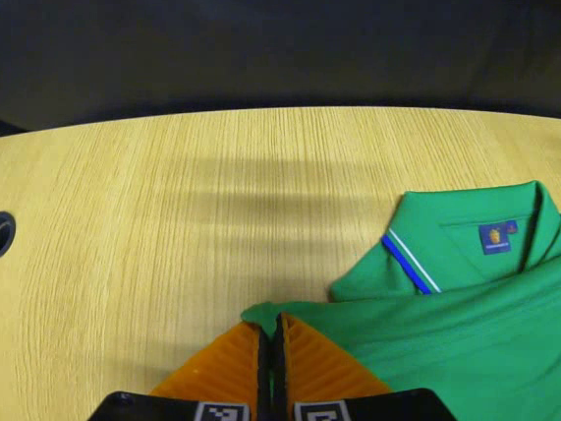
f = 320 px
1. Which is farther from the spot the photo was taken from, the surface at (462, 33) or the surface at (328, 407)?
The surface at (462, 33).
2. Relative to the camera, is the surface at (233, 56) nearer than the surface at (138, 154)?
Yes.
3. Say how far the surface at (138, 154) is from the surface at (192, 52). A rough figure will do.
12 cm.
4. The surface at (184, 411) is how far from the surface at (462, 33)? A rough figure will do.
34 cm.
